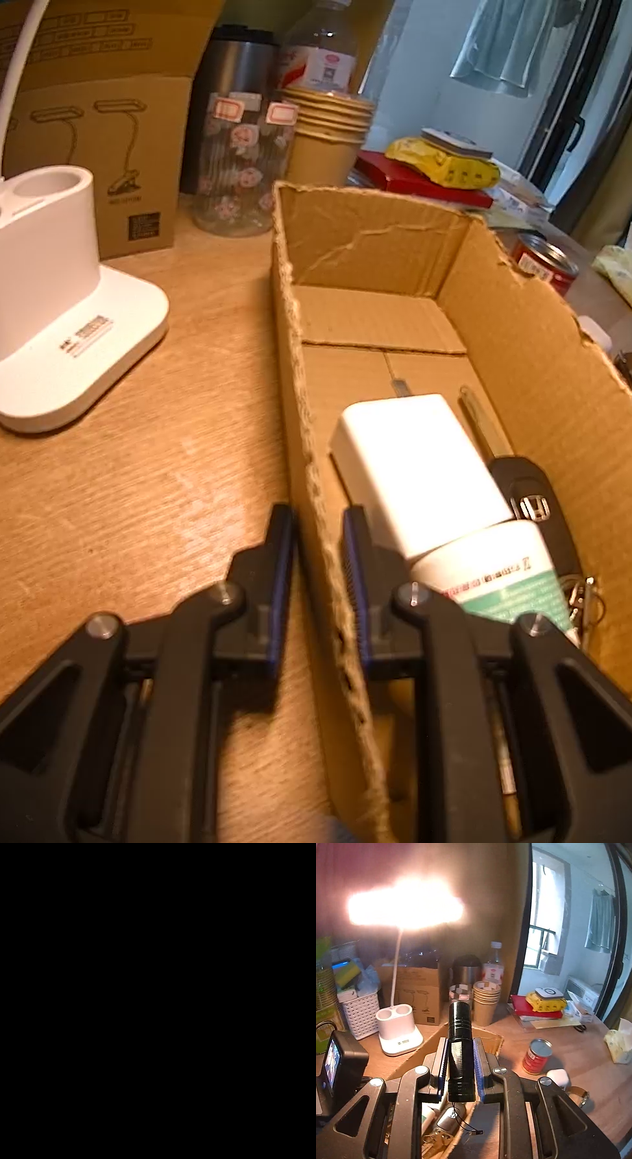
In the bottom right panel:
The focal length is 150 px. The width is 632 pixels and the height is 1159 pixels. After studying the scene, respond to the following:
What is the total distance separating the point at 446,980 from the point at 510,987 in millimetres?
223

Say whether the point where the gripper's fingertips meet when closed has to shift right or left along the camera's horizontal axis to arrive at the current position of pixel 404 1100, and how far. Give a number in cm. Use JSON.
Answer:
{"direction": "left", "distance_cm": 1.8}

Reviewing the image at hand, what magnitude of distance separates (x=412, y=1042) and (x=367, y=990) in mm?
167

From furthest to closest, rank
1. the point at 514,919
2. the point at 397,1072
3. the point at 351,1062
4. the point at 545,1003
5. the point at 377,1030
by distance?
the point at 545,1003
the point at 514,919
the point at 377,1030
the point at 397,1072
the point at 351,1062

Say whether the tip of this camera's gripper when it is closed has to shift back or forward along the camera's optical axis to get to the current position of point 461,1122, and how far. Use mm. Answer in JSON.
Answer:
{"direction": "forward", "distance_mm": 45}

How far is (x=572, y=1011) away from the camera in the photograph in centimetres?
49.4

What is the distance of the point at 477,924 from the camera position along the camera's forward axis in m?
0.408

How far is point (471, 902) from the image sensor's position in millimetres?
368

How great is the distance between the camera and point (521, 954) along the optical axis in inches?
22.28

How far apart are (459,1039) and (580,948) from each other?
107.34 inches

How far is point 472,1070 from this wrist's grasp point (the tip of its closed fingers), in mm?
32

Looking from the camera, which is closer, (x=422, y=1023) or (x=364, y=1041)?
(x=364, y=1041)

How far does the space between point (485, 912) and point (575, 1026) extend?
19.16 inches

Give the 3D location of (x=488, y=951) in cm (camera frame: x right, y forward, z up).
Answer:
(4.5, 43.8, 14.9)

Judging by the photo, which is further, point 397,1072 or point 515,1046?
point 515,1046

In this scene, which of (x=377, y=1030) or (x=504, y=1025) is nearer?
(x=377, y=1030)

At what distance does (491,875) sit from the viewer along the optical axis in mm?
325

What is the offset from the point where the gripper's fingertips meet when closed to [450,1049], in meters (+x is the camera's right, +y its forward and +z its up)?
(-0.007, -0.018, 0.000)

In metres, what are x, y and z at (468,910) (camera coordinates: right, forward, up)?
(-0.011, 0.381, 0.265)

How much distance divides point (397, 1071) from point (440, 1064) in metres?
0.161

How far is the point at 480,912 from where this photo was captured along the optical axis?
1.268ft

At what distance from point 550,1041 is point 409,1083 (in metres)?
0.419

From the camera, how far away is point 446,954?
1.439 ft

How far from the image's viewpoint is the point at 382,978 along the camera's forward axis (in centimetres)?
32.6

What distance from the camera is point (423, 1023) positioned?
1.323 ft

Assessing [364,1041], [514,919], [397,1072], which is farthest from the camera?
[514,919]

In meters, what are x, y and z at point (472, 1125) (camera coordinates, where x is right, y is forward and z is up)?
(0.003, 0.183, -0.204)
